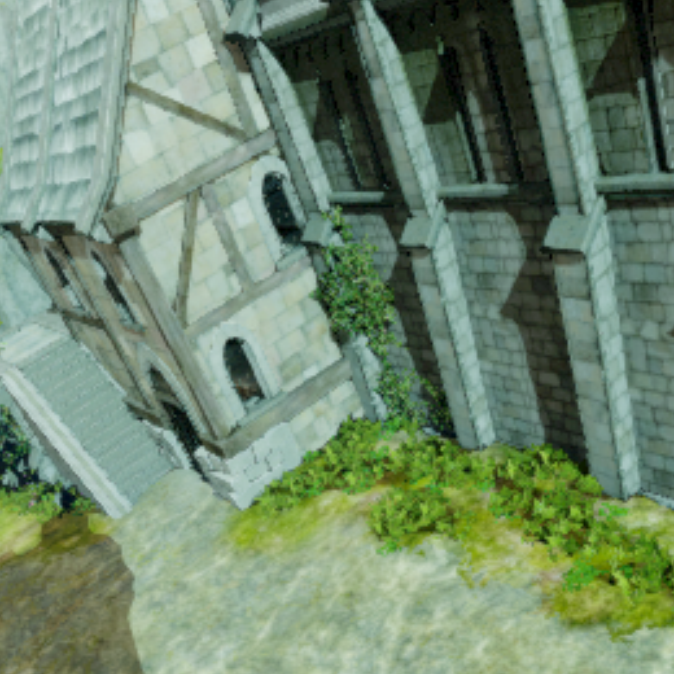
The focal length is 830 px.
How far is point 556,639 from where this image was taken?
12478mm

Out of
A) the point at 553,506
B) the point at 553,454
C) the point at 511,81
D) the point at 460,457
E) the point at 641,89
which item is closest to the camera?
the point at 641,89

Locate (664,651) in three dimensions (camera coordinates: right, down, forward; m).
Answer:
(4.73, 4.58, 11.59)

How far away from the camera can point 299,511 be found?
1880 centimetres

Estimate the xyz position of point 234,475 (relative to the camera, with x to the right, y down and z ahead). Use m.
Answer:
(-2.48, 3.41, 19.51)

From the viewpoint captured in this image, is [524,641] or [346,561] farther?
[346,561]

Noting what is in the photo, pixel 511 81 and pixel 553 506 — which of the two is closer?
pixel 511 81

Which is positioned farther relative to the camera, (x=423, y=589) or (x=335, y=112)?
(x=335, y=112)

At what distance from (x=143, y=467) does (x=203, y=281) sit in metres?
7.08

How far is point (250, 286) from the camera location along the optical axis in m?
19.7

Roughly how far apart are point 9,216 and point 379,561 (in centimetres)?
1434

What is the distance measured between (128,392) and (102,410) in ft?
3.14

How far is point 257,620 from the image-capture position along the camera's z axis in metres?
16.0

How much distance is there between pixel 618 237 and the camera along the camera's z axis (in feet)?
45.4

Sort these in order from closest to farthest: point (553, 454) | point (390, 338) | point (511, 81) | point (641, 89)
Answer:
point (641, 89) < point (511, 81) < point (553, 454) < point (390, 338)

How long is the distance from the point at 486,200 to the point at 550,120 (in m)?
2.55

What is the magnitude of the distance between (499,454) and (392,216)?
551 cm

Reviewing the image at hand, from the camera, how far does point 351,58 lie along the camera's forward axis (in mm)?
17034

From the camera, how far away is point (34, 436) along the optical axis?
83.3ft

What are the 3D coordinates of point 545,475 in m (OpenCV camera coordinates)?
(4.04, 2.80, 16.20)

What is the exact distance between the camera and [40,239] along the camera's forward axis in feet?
75.2

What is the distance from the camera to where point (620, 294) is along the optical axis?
46.6ft

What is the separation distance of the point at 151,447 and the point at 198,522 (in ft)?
13.8
